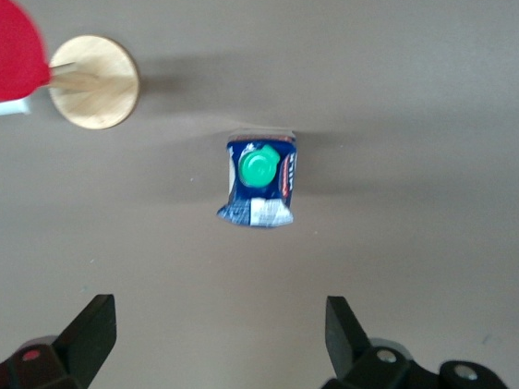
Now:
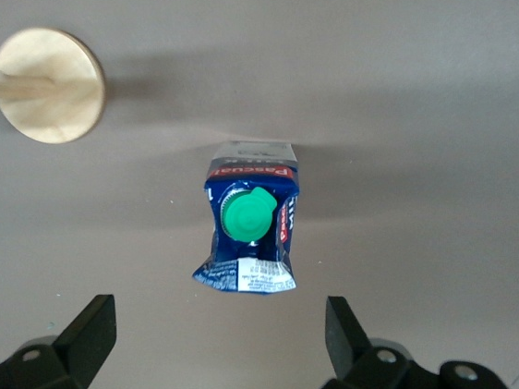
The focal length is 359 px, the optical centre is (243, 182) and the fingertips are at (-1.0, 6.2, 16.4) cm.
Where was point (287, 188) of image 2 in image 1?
[288, 149]
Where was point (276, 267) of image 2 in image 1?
[279, 205]
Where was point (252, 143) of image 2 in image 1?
[260, 129]
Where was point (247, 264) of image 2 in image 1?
[257, 204]
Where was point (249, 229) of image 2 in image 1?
[259, 177]
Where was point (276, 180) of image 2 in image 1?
[279, 143]
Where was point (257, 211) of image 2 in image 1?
[265, 163]
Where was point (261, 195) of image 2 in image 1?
[269, 151]
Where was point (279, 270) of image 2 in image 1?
[281, 207]
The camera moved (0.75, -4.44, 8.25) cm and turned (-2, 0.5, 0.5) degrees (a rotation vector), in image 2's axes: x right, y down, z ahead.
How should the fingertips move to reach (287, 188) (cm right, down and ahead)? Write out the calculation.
In image 1: (288, 149)
Lens distortion: small
Corrected for the turn = (288, 149) rotated by (2, -0.5, -0.5) degrees = (285, 136)
Parallax in y = 136 - 188 = -52 px
Pixels from centre = 136 - 182 = -46 px
Depth = (focal length * move down - pixels from centre * move ahead) / parallax = (359 * (-4.44) - (-46) * 8.25) / (-52) = (-1593.96 - (-379.5)) / (-52) = -1214.46 / (-52) = 23.4 cm
Right of the camera = (x - centre x) * depth / focal length = (287 - 243) * 23.4 / 359 = 2.9 cm
Down from the camera = (y - centre y) * depth / focal length = (188 - 182) * 23.4 / 359 = 0.4 cm
From the fingertips = (right, down, depth) - fingertips = (2.9, 0.4, 23.4) - (-1.0, 6.2, 16.4) = (3.9, -5.8, 7.0) cm
Between the fingers? no
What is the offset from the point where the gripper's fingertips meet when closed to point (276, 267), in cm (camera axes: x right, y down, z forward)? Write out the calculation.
In image 1: (279, 205)
Lens distortion: small
Corrected for the turn = (279, 205) rotated by (2, -0.5, -0.5) degrees = (276, 192)
Parallax in y = 192 - 267 = -75 px
Pixels from centre = 192 - 182 = 10 px
Depth = (focal length * move down - pixels from centre * move ahead) / parallax = (359 * (-4.44) - 10 * 8.25) / (-75) = (-1593.96 - 82.5) / (-75) = -1676.46 / (-75) = 22.4 cm
Right of the camera = (x - centre x) * depth / focal length = (276 - 243) * 22.4 / 359 = 2.1 cm
Down from the camera = (y - centre y) * depth / focal length = (267 - 182) * 22.4 / 359 = 5.3 cm
From the fingertips = (right, down, depth) - fingertips = (2.1, 5.3, 22.4) - (-1.0, 6.2, 16.4) = (3.1, -0.9, 6.0) cm
Between the fingers? no
